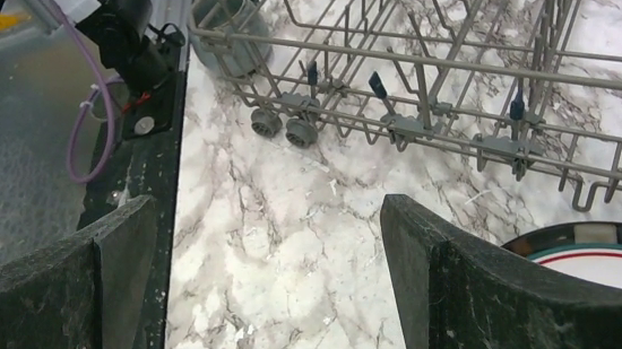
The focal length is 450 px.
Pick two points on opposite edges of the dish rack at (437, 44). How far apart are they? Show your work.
Real span ≈ 39.5 cm
Opposite edges: (201, 42), (601, 42)
Span in the image = 601 - 201 = 400 px
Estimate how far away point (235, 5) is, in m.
0.55
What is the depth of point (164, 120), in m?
0.57
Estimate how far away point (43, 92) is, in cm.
71.6
